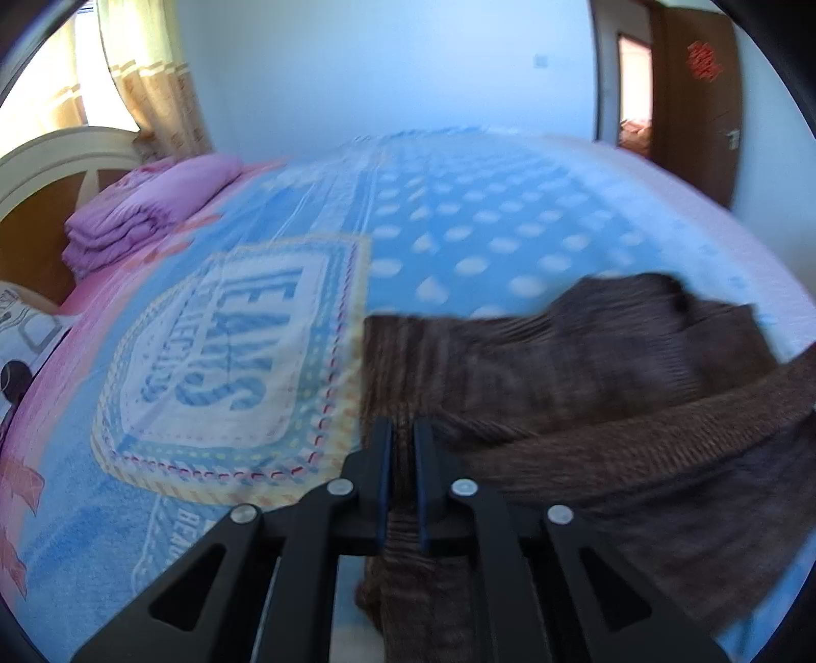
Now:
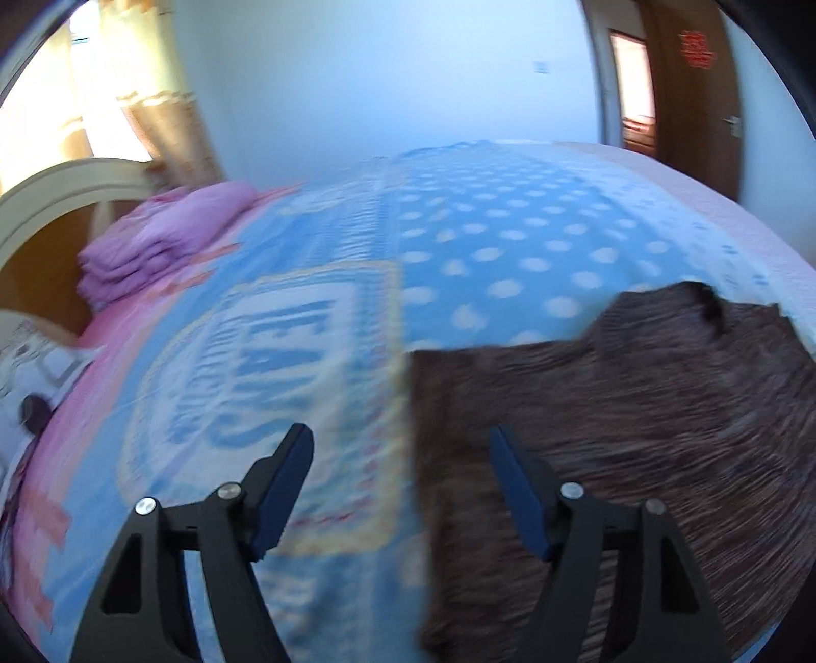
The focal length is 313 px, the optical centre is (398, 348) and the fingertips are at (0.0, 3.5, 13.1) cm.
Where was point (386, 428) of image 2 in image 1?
[341, 389]
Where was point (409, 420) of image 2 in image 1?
[360, 382]
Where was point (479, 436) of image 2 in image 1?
[426, 401]
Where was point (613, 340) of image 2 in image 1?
[572, 321]
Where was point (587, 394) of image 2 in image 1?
[542, 369]
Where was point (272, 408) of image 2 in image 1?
[236, 368]
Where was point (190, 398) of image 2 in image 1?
[162, 360]
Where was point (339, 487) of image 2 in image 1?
[292, 443]
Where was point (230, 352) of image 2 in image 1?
[202, 316]
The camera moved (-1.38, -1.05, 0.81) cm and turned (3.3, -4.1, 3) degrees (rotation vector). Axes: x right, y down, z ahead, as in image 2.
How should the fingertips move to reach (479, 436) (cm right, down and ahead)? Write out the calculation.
Same point in image 1: (426, 401)
Lens distortion: too large to triangulate
Estimated depth: about 16.6 cm
Right of the camera: about 4.5 cm
Down from the camera: about 4.9 cm
From the fingertips = (right, down, depth) - fingertips = (4.5, 4.9, 16.6) - (0.0, 3.5, 13.1) = (4.5, 1.4, 3.5) cm
If I closed now, would that point be between the fingertips? no
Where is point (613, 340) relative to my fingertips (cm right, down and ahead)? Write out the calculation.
Same point in image 1: (572, 321)
Lens distortion: too large to triangulate
Estimated depth: about 18.7 cm
Right of the camera: about 15.5 cm
Down from the camera: about -0.5 cm
From the fingertips = (right, down, depth) - fingertips = (15.5, -0.5, 18.7) - (0.0, 3.5, 13.1) = (15.5, -4.0, 5.6) cm
If I closed now, would that point be between the fingertips? no
